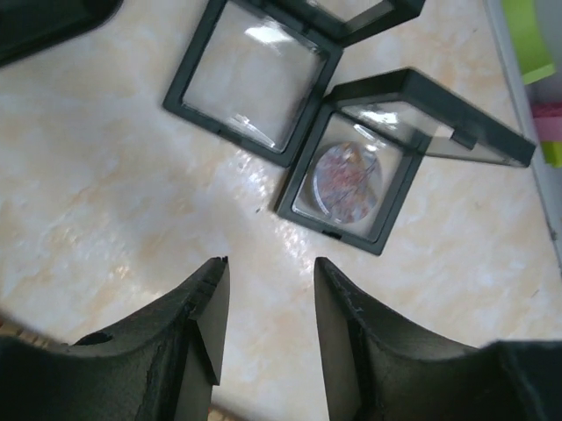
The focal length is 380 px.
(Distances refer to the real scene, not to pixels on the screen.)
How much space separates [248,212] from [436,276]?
0.14 metres

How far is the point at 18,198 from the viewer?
17.5 cm

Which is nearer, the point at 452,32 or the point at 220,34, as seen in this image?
the point at 220,34

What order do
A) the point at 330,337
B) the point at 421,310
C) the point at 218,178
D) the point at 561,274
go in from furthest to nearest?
the point at 561,274 → the point at 421,310 → the point at 218,178 → the point at 330,337

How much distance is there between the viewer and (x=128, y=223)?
0.19 m

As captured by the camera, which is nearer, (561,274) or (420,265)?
(420,265)

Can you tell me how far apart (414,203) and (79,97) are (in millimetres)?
193

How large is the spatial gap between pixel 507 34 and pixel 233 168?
0.21 m

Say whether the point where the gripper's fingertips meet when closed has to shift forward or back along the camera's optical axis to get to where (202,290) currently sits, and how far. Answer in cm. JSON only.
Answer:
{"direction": "back", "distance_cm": 4.4}

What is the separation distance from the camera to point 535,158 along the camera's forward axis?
265 mm

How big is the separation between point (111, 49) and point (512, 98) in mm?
240

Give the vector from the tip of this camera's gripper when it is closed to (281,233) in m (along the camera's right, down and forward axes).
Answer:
(0.005, -0.008, 0.066)

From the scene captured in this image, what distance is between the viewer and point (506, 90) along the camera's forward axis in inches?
9.52

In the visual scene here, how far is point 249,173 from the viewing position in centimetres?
20.4

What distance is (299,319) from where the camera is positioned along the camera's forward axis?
228 millimetres

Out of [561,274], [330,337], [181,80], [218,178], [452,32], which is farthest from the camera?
[561,274]

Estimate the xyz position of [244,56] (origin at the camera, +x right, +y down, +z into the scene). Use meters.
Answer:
(-0.018, -0.078, 0.192)

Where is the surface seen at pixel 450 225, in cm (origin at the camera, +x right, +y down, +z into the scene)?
(11.0, 1.0, 24.7)

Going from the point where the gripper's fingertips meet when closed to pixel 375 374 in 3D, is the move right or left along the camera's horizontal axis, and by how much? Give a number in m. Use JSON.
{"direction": "right", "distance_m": 0.019}

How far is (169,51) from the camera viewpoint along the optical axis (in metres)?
0.18

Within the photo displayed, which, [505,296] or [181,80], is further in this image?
[505,296]

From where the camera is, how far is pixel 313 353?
0.23 m

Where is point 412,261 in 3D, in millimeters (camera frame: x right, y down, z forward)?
(84, 33, 244)

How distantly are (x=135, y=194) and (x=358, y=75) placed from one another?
136mm

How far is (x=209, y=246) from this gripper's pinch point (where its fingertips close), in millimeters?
65

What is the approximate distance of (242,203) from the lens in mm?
206
